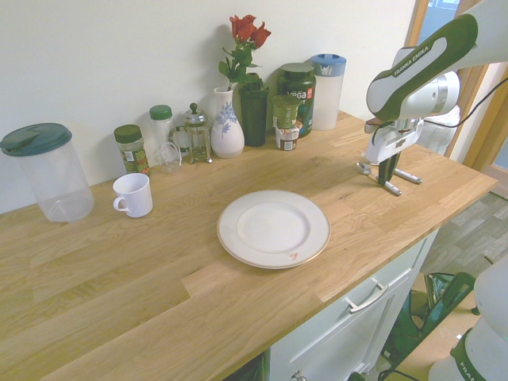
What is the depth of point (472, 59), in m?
0.456
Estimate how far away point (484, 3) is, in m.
0.430
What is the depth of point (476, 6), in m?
0.439
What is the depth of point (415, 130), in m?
0.814
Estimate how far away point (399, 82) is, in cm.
56.1
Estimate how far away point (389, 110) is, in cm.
60.4
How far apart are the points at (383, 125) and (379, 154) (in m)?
0.069
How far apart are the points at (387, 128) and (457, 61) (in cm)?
28.2
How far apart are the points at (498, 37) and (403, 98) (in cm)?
16.6
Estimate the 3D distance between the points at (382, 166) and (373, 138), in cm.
12.7
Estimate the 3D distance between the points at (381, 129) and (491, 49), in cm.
30.3
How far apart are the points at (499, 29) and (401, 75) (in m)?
0.155
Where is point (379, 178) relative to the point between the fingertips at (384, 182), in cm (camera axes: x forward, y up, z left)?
-1.5, 1.0, 2.1
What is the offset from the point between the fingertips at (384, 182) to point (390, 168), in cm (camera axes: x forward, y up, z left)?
-1.8, 3.6, -1.0
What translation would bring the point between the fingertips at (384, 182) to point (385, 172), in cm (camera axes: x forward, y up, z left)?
-4.3, 2.4, 1.6
